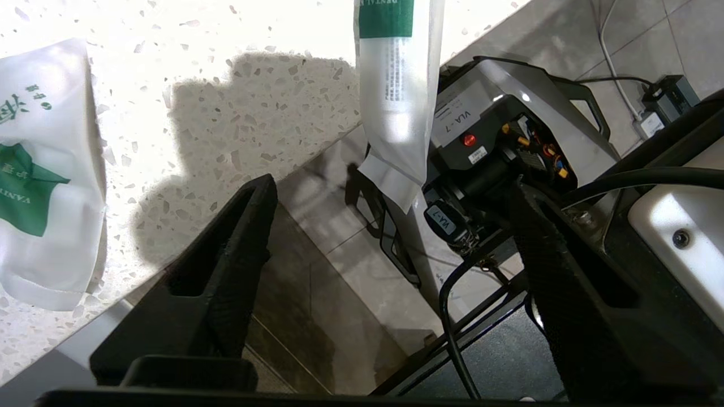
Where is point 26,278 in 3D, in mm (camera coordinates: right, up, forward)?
(-112, -23, 123)

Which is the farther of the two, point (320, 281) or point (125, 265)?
point (320, 281)

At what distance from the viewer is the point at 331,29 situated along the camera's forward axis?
131 mm

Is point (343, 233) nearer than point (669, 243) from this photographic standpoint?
No

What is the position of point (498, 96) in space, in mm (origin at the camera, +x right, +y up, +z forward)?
(295, 245, 797)

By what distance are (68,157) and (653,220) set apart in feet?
0.887

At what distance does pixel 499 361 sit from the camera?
214mm

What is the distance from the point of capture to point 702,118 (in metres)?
0.297

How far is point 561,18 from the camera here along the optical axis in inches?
39.50

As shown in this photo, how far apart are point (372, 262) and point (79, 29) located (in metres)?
1.129

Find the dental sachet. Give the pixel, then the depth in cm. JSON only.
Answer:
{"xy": [395, 85], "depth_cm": 12.3}

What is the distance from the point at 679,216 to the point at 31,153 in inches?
11.36

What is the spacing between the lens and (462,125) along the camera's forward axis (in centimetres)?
80.3

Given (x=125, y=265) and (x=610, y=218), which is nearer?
(x=125, y=265)

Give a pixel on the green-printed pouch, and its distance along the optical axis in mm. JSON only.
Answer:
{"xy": [44, 170], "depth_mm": 114}

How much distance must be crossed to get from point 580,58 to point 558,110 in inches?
13.96

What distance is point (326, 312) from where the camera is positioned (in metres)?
1.199

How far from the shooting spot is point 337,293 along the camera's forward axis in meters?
1.211

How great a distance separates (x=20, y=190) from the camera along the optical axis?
0.112 meters
